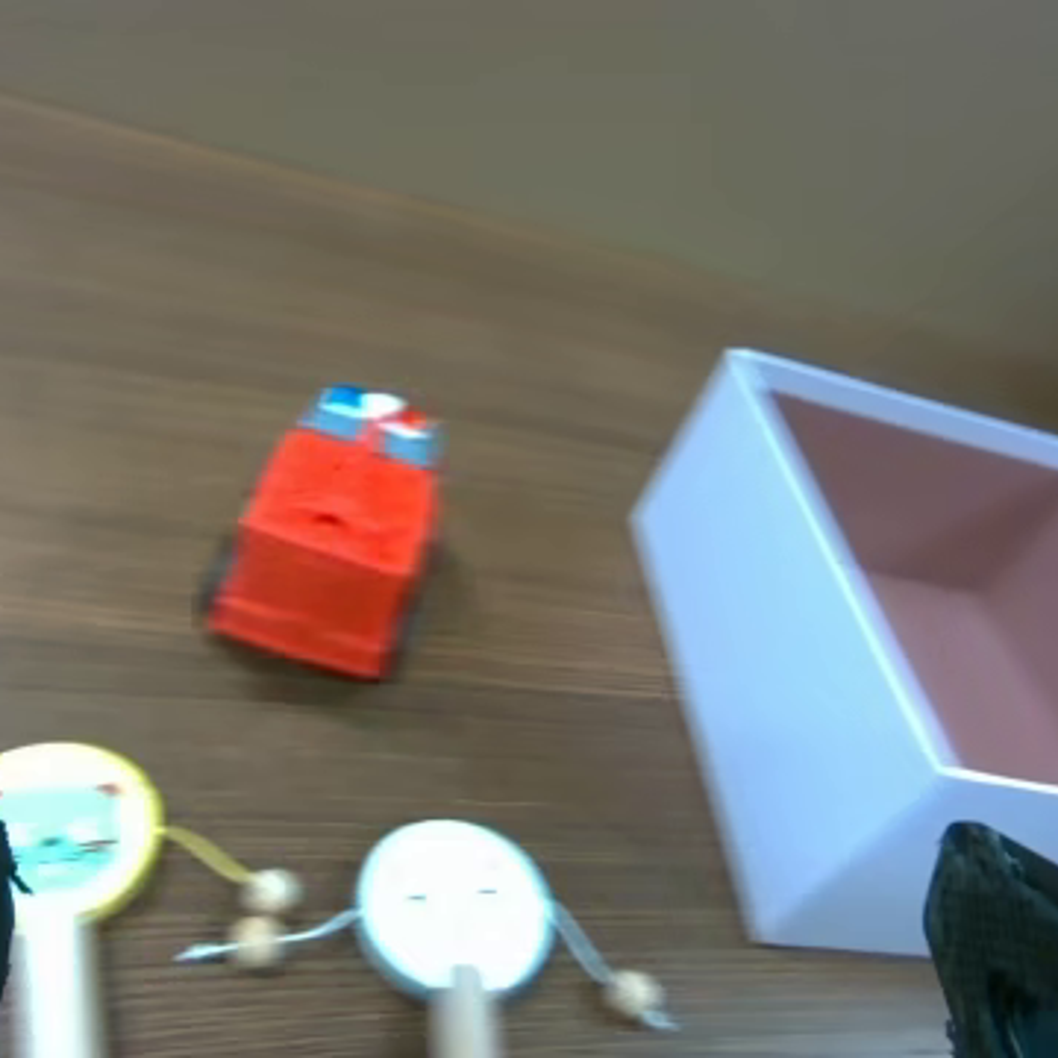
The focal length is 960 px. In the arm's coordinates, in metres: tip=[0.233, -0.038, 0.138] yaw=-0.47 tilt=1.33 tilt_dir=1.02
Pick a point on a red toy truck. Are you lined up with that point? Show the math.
Red toy truck: pixel (312, 577)
Where the gripper would land if it went straight down: below the picture
Offset right in the picture ≈ -0.013 m
Offset up in the picture ≈ 0.136 m
Picture right, in the arm's axes = (cos(yaw), sin(yaw)) = (cos(-0.47), sin(-0.47)) = (0.892, -0.453)
Picture up, in the arm's axes = (-sin(yaw), cos(yaw)) = (0.453, 0.892)
Move = offset right · picture right + offset up · picture up = -0.013 · (0.892, -0.453) + 0.136 · (0.453, 0.892) = (0.050, 0.127) m
Goal = tip + move = (0.233, -0.038) + (0.050, 0.127) = (0.283, 0.089) m
Distance to move = √(0.050² + 0.127²) = 0.136 m
Lined up (within 0.02 m)? 0.136 ≥ 0.02, so no
